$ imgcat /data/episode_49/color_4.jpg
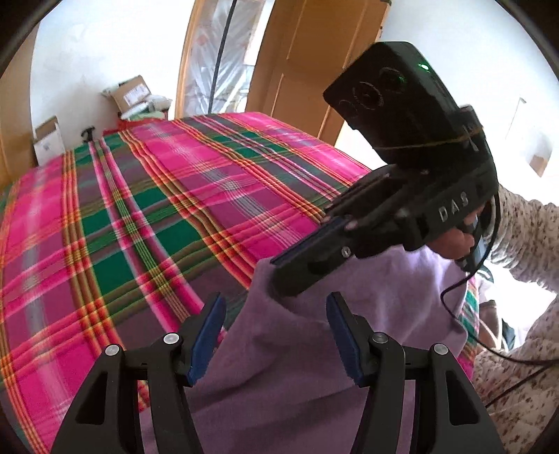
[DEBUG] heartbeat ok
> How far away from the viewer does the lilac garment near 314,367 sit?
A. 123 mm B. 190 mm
A
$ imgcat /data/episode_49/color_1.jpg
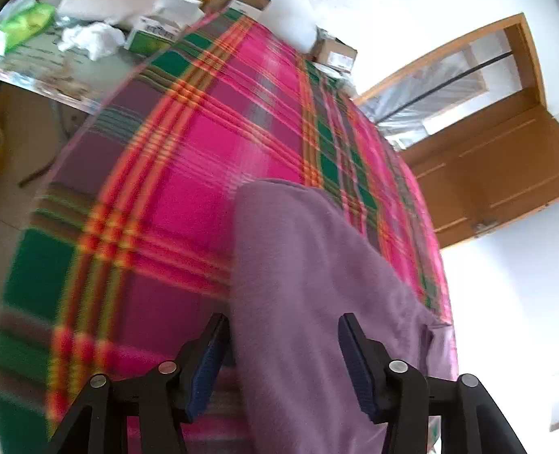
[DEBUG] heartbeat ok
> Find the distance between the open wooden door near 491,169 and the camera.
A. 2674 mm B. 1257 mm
B
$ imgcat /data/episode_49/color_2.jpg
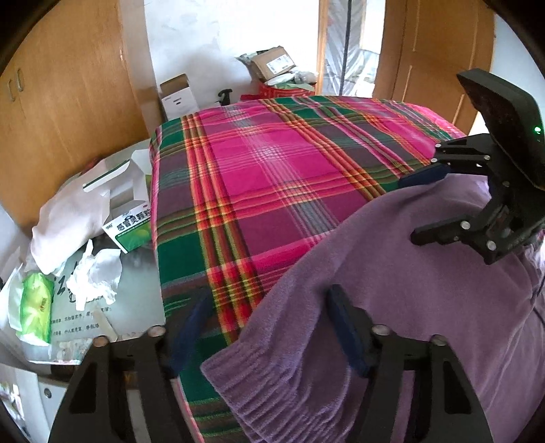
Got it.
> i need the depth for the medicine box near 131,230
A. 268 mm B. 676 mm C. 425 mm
A
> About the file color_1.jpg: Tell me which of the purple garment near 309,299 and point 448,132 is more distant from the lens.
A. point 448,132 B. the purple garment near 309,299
A
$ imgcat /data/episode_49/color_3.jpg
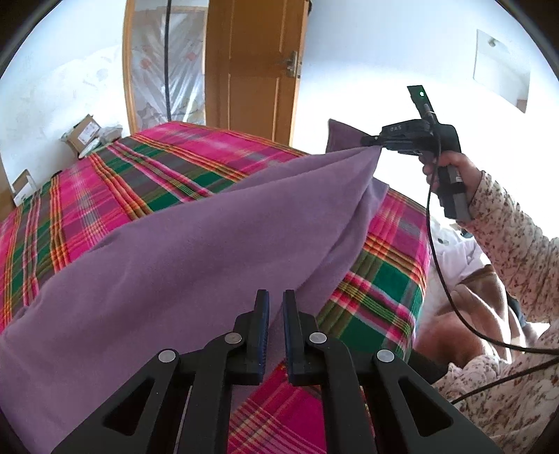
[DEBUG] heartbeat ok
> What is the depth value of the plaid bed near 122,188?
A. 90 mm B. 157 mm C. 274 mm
C
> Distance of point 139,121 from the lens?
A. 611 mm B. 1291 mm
B
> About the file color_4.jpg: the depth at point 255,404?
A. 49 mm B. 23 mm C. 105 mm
C
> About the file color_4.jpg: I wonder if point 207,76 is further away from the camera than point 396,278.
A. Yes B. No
A
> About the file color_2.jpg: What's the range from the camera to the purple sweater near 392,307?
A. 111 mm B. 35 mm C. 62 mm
A
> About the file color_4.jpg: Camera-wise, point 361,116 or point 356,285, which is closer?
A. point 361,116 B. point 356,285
A
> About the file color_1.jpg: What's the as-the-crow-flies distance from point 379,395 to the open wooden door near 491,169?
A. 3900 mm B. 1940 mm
B
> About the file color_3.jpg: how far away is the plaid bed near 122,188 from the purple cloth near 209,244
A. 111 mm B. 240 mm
B
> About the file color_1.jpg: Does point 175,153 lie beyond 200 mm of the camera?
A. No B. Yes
A
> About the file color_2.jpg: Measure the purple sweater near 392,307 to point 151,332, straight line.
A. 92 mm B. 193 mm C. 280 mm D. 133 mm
D
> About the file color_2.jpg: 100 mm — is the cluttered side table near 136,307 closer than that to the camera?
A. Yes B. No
B
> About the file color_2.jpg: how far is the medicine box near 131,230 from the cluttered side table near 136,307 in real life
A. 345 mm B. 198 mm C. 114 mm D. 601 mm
C
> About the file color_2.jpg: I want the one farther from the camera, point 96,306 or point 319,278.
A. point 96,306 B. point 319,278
A
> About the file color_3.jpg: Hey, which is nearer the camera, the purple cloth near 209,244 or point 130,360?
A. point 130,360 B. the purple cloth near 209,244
A
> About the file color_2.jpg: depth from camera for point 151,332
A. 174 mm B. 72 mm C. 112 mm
B
